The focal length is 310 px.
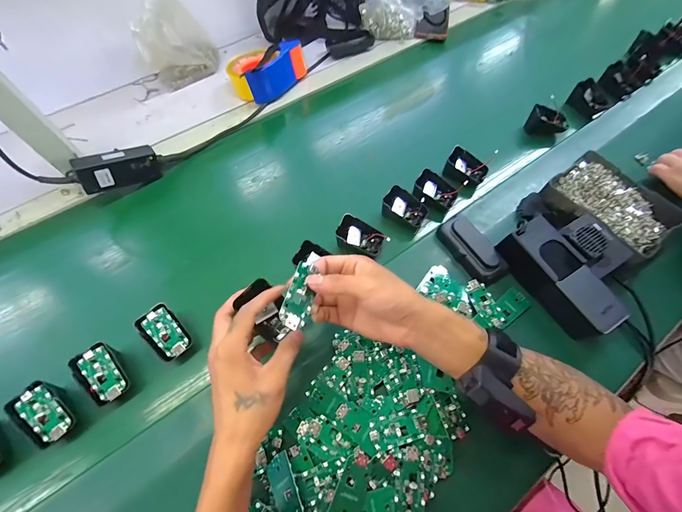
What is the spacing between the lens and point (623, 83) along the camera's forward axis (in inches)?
24.34

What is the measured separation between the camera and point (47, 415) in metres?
0.349

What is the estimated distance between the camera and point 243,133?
0.638 meters

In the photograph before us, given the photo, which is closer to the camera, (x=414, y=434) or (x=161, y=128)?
(x=414, y=434)

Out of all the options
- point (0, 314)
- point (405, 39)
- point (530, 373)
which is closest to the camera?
point (530, 373)

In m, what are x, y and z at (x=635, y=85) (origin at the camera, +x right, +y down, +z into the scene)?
(0.598, -0.346, 0.625)

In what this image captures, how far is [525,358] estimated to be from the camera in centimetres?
30.1

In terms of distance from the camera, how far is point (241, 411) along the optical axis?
10.15 inches

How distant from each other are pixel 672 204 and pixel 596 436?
1.269ft

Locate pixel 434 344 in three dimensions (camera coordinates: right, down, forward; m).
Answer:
(0.092, 0.087, 0.303)

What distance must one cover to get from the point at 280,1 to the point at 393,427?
35.43 inches

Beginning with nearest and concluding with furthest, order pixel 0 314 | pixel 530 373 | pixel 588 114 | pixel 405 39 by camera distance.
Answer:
pixel 530 373
pixel 0 314
pixel 588 114
pixel 405 39

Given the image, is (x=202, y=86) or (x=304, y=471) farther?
(x=202, y=86)

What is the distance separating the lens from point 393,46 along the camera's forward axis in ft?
2.314

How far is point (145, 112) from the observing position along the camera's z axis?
2.124 feet

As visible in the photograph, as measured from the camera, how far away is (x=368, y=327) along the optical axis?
31.9cm

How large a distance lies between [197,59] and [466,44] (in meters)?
0.706

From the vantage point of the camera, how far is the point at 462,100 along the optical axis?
1.039 m

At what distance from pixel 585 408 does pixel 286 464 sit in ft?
0.965

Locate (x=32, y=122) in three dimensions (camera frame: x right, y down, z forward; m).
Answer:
(-0.425, -0.184, 0.425)

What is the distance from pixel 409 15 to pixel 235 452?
2.881 ft

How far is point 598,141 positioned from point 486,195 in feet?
0.812

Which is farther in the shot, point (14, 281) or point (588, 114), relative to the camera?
point (588, 114)
